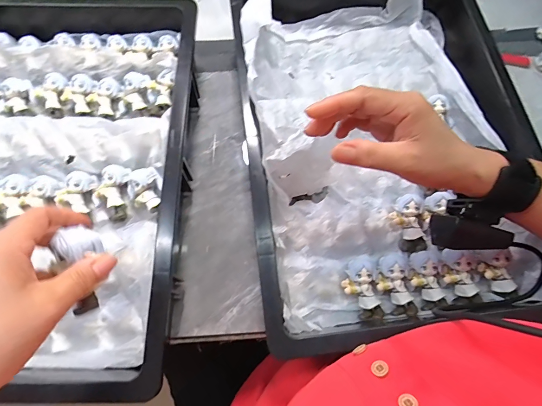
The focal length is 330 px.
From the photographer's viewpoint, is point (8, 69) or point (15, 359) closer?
point (15, 359)

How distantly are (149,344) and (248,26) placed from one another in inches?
13.58

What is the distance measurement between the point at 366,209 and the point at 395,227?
0.039 meters

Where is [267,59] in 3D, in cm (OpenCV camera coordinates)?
(-0.4, -17.7, 41.0)

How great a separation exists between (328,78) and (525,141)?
0.781 feet

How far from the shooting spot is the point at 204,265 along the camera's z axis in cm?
39.7

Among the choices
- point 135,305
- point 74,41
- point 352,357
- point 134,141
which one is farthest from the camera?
point 74,41

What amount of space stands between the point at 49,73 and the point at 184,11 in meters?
0.186

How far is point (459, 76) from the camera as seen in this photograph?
1.331 ft

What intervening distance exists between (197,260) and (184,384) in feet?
0.700

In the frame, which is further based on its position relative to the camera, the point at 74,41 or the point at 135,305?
the point at 74,41

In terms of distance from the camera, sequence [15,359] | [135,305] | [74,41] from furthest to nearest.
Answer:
[74,41] > [135,305] > [15,359]

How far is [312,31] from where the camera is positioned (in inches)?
18.15

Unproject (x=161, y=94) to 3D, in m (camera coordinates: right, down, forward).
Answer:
(-0.135, -0.134, 0.410)

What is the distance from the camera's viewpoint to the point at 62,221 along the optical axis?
0.764 ft

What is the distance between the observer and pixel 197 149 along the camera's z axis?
0.448 m

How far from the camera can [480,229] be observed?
29.2cm

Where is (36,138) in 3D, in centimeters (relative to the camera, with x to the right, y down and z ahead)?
(-27.0, -7.4, 38.4)

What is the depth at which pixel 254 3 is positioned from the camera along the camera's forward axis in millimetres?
375

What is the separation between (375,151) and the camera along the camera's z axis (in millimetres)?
257

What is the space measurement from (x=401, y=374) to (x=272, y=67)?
0.347 m

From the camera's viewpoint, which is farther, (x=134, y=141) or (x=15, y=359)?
(x=134, y=141)

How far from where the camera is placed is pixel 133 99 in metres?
0.414
